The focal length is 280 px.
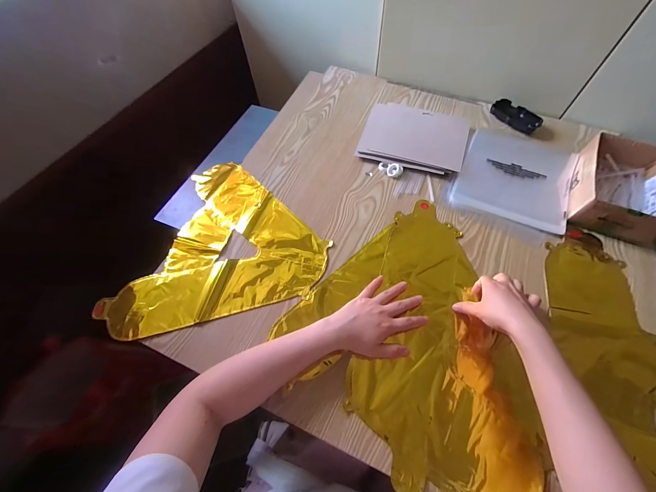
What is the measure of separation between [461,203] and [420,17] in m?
0.426

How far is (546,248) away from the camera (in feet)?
1.669

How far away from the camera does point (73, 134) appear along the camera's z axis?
2.290 ft

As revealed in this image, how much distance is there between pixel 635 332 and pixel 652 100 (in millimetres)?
538

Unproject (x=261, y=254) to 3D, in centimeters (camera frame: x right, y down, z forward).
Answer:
(-12.2, 1.5, 52.2)

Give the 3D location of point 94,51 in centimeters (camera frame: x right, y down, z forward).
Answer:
(-57.2, -47.6, 69.4)

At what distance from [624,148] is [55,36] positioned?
114.6 centimetres

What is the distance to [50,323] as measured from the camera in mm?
737

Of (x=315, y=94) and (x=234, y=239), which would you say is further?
(x=315, y=94)

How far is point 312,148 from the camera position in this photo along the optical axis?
0.656m

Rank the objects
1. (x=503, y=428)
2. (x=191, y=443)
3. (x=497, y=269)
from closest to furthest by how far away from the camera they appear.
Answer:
1. (x=191, y=443)
2. (x=503, y=428)
3. (x=497, y=269)

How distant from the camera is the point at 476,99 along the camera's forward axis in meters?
0.711

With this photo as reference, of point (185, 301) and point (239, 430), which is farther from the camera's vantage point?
point (239, 430)

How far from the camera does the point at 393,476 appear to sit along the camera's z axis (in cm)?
36.1

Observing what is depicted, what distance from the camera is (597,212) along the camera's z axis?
0.493 meters

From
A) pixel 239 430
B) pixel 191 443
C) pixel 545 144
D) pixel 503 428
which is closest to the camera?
pixel 191 443

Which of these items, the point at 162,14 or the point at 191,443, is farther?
the point at 162,14

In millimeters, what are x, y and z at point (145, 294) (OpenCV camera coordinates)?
(-319, 85, 494)

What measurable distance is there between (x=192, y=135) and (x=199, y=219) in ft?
1.892

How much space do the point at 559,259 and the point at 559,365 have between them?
0.257 meters

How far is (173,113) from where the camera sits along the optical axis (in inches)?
36.21

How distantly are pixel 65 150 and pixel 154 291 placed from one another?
490mm

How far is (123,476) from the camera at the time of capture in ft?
0.862
